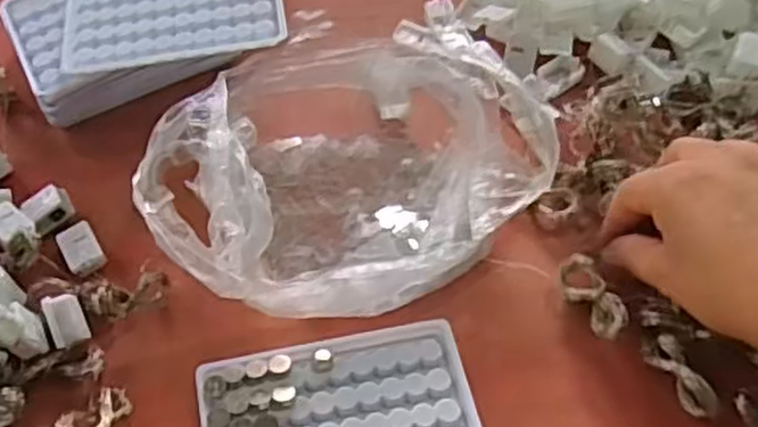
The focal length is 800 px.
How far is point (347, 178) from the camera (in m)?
0.412
